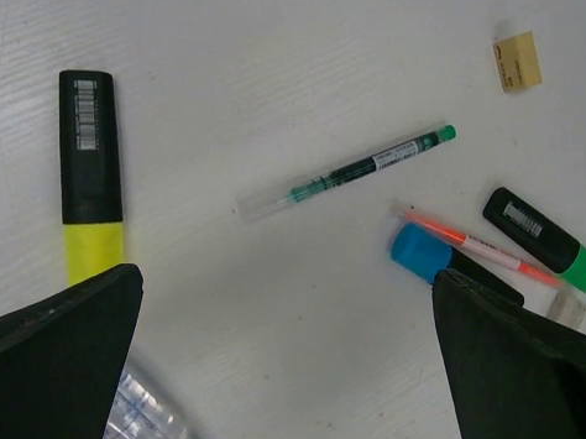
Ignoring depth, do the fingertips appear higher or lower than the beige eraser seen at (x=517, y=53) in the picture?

Lower.

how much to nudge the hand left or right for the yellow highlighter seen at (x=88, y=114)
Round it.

10 centimeters left.

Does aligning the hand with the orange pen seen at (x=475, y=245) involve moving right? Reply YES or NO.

YES.

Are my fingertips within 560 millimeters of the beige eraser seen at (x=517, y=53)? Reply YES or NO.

YES.

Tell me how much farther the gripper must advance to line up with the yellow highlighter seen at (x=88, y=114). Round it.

Approximately 10 centimeters.

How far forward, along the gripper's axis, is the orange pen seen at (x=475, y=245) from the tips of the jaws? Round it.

Approximately 10 centimeters.

